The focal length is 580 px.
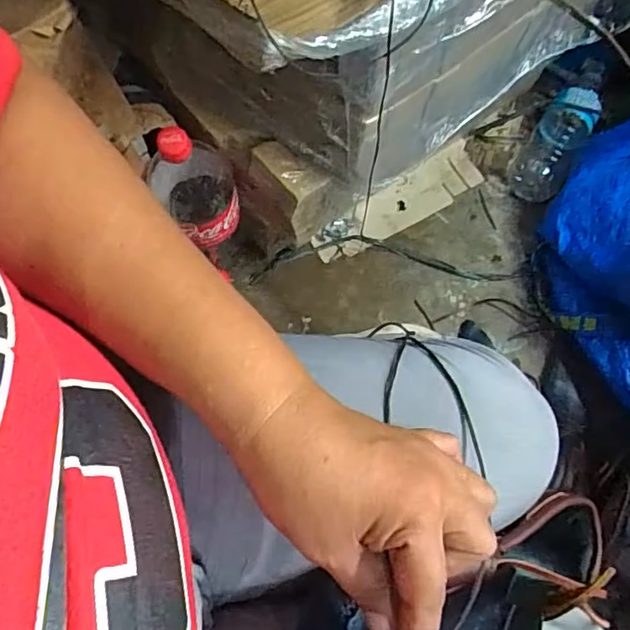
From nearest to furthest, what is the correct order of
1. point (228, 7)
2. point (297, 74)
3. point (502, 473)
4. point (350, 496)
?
point (350, 496), point (502, 473), point (228, 7), point (297, 74)

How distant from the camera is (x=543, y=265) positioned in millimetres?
828

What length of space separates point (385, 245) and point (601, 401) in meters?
0.36

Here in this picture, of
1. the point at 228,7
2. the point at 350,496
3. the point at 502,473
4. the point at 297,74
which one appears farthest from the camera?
the point at 297,74

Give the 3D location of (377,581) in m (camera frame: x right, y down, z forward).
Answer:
(0.027, 0.116, 0.251)

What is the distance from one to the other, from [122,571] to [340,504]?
0.09 metres

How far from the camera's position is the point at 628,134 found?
781 mm

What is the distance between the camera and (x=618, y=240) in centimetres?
70.0

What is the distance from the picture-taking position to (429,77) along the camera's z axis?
0.57 meters

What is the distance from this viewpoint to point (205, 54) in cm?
60.7

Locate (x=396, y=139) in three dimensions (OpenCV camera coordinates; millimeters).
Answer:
(86, -187, 615)

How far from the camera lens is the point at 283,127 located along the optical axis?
0.63 m

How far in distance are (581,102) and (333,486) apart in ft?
2.80

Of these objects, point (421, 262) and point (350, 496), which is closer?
point (350, 496)

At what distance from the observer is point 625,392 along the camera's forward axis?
0.68 meters

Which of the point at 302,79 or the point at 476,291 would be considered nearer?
the point at 302,79

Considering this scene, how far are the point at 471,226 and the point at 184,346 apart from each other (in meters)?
0.70

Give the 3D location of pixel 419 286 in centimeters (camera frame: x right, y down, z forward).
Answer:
(15.0, -4.0, 83.0)

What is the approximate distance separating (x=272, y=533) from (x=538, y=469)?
15.7cm

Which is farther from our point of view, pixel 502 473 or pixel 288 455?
pixel 502 473

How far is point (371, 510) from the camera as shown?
0.23 meters

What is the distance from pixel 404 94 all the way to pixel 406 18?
0.349 feet

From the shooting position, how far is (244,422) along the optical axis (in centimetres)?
24.4
